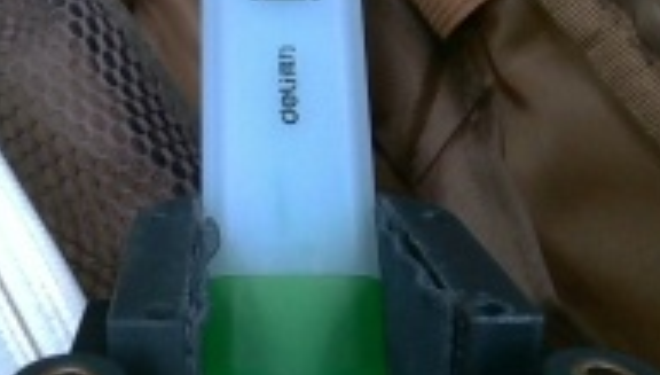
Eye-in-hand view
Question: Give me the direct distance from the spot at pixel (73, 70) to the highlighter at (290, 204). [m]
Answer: Around 0.071 m.

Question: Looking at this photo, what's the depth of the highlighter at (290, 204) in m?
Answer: Around 0.094 m.

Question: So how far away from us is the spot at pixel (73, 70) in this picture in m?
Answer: Around 0.142 m.

